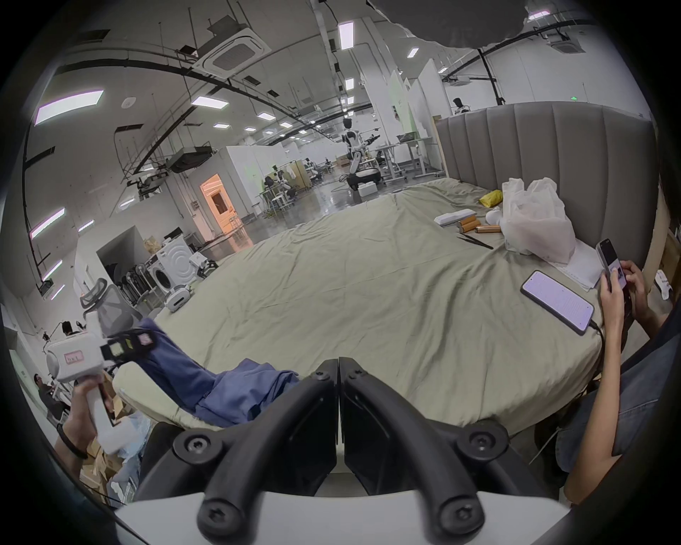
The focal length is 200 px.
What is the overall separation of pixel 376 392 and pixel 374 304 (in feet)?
1.177

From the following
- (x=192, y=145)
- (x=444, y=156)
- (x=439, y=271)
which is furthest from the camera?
(x=192, y=145)

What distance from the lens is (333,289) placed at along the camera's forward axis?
52.2 centimetres

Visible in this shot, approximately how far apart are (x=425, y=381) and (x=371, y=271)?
32.5 cm

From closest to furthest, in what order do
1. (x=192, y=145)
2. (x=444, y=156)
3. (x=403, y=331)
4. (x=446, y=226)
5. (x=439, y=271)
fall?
1. (x=403, y=331)
2. (x=439, y=271)
3. (x=446, y=226)
4. (x=444, y=156)
5. (x=192, y=145)

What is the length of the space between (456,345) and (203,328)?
29.66 inches

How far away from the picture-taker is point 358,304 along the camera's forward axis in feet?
1.446

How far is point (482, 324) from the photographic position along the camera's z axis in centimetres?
28.0

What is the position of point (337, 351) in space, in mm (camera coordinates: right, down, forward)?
(-6, 144, 356)

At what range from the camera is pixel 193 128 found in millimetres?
4793

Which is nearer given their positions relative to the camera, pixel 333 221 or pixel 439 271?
pixel 439 271

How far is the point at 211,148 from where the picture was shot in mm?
5532

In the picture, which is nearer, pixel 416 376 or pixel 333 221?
pixel 416 376

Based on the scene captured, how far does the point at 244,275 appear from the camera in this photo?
854mm

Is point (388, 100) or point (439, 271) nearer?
point (439, 271)

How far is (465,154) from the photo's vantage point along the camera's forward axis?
719 millimetres

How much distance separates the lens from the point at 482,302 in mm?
314

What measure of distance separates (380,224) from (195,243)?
8073 mm

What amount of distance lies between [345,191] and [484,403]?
482.1 cm

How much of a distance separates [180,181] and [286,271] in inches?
328.20

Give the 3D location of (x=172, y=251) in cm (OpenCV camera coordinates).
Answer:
(-239.9, -30.9, 221.9)

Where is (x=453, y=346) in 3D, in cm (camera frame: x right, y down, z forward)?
(17.9, 11.6, 27.5)

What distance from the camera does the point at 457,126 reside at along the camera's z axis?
2.189 feet
